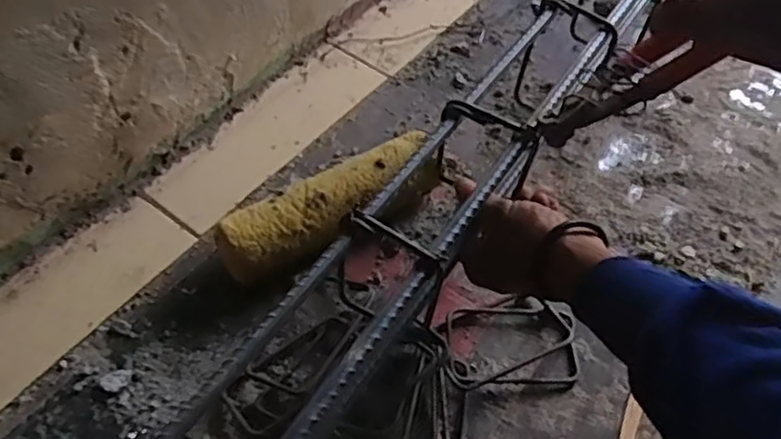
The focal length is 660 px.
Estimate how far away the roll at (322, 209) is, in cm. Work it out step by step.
Opposite edges: (220, 256), (434, 159)
Actual size ≈ 22.2 cm
Size in the image = √((434 - 220)² + (256 - 159)²) = 235 px
Distance = focal length · actual size / size in the image = 660 · 22.2 / 235 = 62.3 cm
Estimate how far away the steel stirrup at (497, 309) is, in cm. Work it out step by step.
Opposite edges: (444, 337), (575, 337)
Actual size ≈ 11.4 cm
Size in the image = 575 - 444 = 131 px
Distance = focal length · actual size / size in the image = 660 · 11.4 / 131 = 57.4 cm
